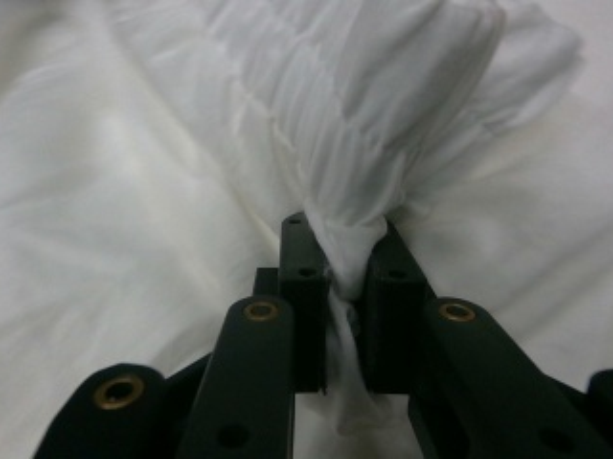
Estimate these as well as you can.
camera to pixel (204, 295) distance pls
Approx. 12.5 centimetres
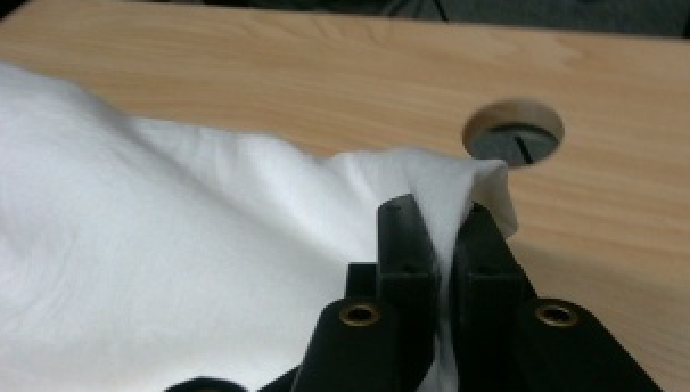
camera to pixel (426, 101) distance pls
Approx. 28.2 centimetres
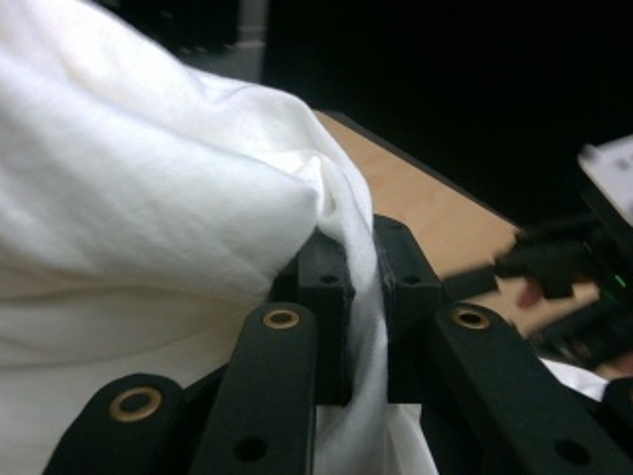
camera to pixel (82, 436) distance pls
Approx. 5.0 centimetres
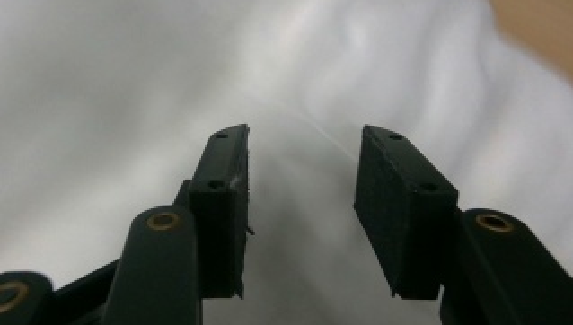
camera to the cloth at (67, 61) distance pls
Approx. 17.0 centimetres
